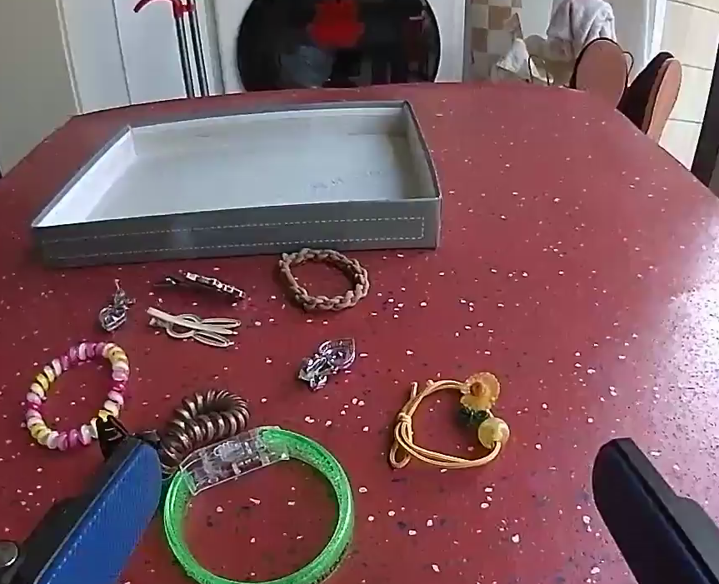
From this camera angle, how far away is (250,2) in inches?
41.55

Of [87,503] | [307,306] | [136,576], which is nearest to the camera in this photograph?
[87,503]

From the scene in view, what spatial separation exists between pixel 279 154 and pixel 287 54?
2.729ft

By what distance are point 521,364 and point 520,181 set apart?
0.214 meters

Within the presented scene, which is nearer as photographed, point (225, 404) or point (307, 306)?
point (225, 404)

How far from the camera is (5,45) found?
2.583 feet

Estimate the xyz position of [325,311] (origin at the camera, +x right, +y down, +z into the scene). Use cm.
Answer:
(-1.9, 1.1, 28.7)

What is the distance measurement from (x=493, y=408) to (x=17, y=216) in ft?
1.493

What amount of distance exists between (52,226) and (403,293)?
0.806 ft

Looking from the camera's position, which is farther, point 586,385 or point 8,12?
point 8,12

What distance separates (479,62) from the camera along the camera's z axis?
1.238 metres

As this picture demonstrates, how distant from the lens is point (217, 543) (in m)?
0.178

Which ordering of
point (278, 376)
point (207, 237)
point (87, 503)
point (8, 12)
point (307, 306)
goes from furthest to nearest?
point (8, 12), point (207, 237), point (307, 306), point (278, 376), point (87, 503)

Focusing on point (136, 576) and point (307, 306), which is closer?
point (136, 576)

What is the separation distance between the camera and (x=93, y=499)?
0.268 ft

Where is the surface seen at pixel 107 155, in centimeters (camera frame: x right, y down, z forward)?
(-23.8, -12.9, 43.1)

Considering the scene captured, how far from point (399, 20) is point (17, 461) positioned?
1188mm

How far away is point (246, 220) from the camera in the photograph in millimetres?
314

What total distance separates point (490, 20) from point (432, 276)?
1.140 metres

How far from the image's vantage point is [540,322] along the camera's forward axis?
0.892 ft

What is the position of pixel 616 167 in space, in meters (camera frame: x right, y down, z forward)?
(0.243, -0.119, 0.432)

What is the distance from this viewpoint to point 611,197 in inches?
15.17

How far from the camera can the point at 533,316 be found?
0.906ft
